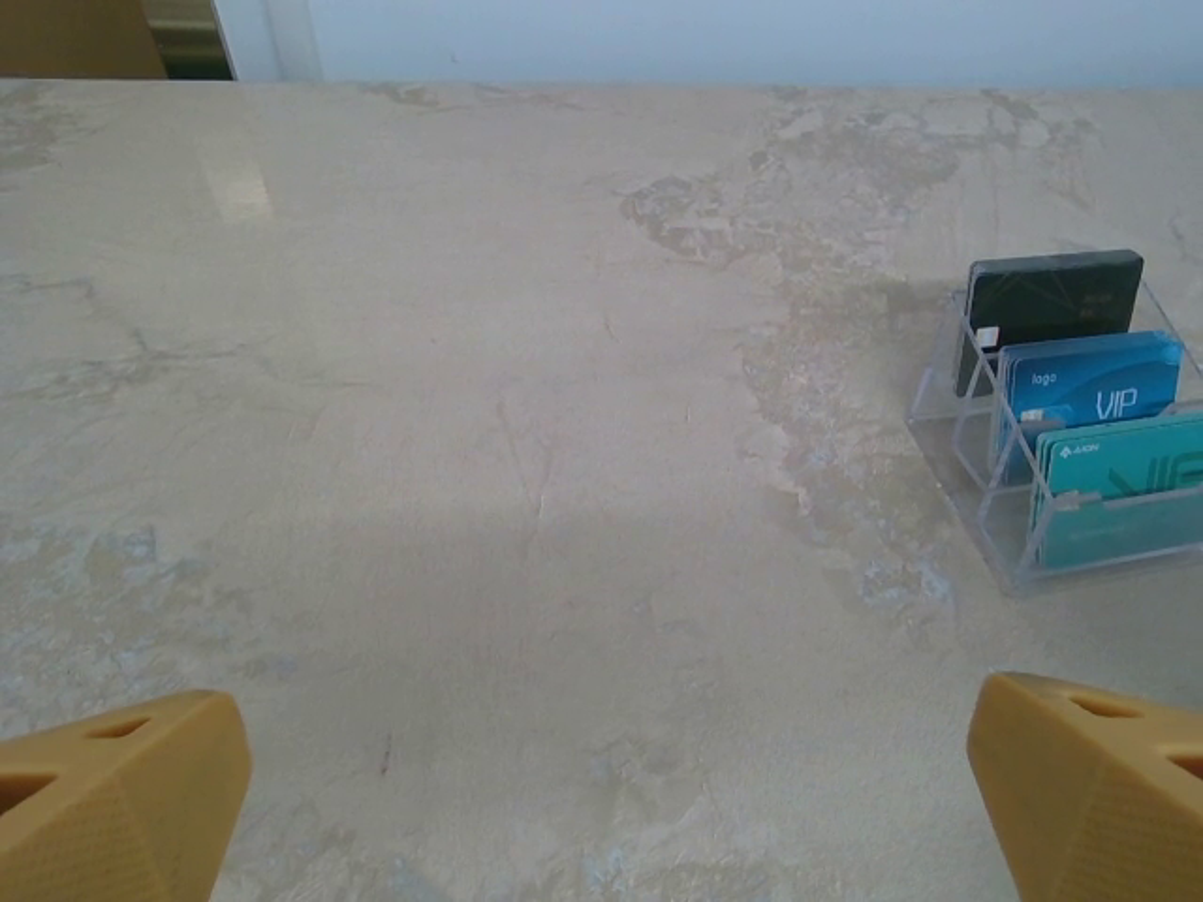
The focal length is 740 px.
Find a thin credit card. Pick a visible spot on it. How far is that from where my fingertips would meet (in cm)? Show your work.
Where the fingertips would meet: at (600, 713), depth ≈ 9.4 cm
Thin credit card: at (1130, 461), depth ≈ 30.0 cm
Forward = object depth - fingertip depth = 30.0 - 9.4 = 20.6 cm
Right of the fingertips ≈ 22.1 cm
Down from the fingertips ≈ -2.8 cm
Distance = √(forward² + right² + down²) = √(20.6² + 22.1² + (-2.8)²) = 30.3 cm
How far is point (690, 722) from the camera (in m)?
0.263
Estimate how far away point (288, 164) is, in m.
0.436
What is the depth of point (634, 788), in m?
0.248
